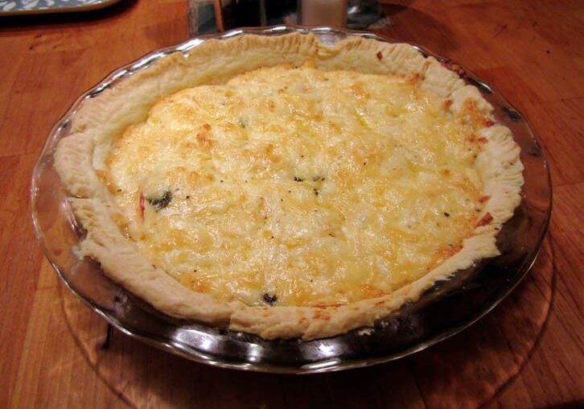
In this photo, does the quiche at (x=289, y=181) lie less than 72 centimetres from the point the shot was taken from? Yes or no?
yes
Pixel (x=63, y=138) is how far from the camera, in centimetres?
Approximately 35.5 centimetres.
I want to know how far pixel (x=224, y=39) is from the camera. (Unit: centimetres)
Roughly 42.3 centimetres.
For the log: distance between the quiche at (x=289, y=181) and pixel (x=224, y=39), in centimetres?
Best guess: 12.3 centimetres.
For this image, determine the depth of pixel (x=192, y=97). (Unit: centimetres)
Roughly 39.6 centimetres.
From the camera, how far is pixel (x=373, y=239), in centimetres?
The camera is 32.3 centimetres from pixel (x=373, y=239).
